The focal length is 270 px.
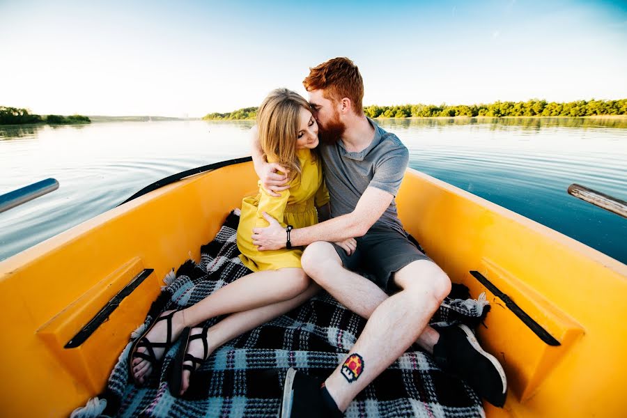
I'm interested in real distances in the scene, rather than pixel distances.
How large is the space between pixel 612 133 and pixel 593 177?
9.66 meters

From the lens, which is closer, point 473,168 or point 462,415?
point 462,415

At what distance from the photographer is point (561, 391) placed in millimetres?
719

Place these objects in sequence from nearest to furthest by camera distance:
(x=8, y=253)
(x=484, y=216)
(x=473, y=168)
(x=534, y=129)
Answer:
(x=484, y=216) → (x=8, y=253) → (x=473, y=168) → (x=534, y=129)

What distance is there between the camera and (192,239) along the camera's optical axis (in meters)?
1.58

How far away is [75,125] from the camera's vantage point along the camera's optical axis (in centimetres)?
3020

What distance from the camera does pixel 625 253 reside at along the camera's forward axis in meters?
2.58

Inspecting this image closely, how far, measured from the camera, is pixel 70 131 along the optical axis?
1811cm

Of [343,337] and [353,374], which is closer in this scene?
[353,374]

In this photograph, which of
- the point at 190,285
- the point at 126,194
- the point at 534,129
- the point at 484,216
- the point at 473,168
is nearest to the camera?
the point at 484,216

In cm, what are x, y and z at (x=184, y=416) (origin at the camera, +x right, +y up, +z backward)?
(-38, -61, -79)

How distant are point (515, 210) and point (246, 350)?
13.1ft

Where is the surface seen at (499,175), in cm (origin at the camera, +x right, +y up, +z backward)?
(343, 62, -495)

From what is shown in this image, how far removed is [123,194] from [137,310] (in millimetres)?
3755

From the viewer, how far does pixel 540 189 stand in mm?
4191

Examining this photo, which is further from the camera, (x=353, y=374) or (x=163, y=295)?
(x=163, y=295)

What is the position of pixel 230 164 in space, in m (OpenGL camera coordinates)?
(-0.66, 0.35, -2.14)

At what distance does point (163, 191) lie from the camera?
1375 millimetres

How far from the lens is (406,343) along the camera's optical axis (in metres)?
0.87

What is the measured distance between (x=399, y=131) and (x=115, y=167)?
12.3 meters

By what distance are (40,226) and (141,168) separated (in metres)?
2.98

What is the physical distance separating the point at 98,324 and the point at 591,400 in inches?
52.6

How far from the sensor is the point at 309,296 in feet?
4.08
